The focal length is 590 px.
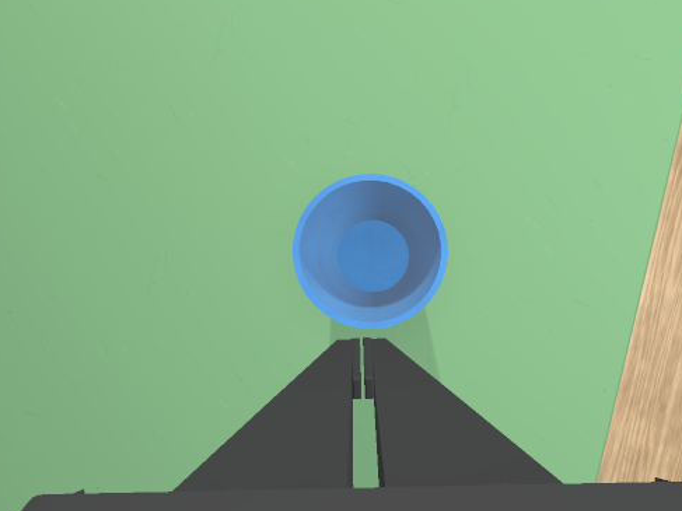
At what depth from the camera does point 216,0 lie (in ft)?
1.21

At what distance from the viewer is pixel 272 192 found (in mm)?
363

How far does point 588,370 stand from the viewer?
347 millimetres

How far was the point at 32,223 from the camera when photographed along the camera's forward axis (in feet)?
1.22

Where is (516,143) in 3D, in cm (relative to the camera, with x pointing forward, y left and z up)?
(35.4, -10.6, 6.8)

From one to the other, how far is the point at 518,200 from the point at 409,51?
0.11 m

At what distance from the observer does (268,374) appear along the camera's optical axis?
1.180 ft

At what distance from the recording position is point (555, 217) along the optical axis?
0.35 meters

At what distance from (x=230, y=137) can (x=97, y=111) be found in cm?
8.8

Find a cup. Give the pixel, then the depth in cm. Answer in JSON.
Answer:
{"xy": [370, 251], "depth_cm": 35.4}

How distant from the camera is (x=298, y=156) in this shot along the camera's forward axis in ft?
1.19

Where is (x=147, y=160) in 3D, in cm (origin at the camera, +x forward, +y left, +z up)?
(36.9, 12.1, 6.0)

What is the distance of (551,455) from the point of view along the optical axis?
0.35 metres

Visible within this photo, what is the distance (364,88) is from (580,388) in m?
0.22
